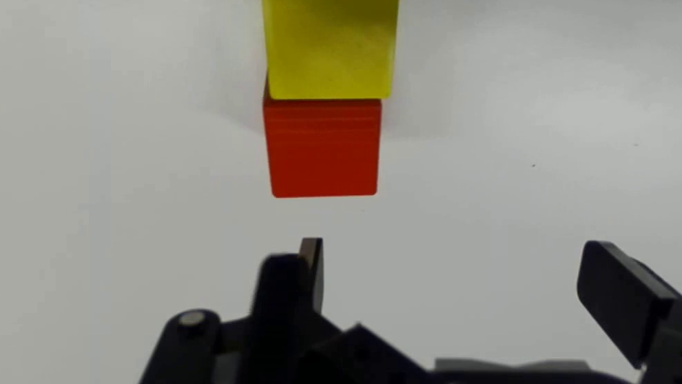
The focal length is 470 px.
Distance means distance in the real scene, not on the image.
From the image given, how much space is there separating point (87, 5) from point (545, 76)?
22.5 centimetres

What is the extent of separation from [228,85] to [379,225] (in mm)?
128

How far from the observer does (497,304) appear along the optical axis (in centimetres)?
35.8

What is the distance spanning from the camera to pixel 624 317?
13.1 centimetres

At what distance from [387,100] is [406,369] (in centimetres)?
18.5

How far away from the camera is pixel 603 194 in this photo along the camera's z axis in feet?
0.983

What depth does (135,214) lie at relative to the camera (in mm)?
285

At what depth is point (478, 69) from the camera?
24.3 cm

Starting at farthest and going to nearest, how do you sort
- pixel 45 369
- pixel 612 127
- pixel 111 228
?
pixel 45 369, pixel 111 228, pixel 612 127

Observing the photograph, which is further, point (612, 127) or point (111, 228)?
point (111, 228)

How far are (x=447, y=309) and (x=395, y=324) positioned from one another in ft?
0.138

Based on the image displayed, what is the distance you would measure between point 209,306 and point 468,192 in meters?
0.195

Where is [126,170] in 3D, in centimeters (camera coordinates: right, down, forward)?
(-11.9, -1.2, 26.6)

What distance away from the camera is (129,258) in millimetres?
305

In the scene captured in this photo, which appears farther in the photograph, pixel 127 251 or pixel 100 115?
pixel 127 251

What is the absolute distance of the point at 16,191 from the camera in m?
0.269

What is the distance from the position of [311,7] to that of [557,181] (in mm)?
198

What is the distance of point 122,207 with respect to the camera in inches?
11.07

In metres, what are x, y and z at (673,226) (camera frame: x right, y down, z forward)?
(0.233, 0.024, 0.322)

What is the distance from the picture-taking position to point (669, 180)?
29.6 cm

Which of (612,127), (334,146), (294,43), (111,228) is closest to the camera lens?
(294,43)

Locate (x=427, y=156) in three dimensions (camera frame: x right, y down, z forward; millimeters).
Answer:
(51, -21, 273)

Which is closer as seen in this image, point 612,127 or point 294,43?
point 294,43
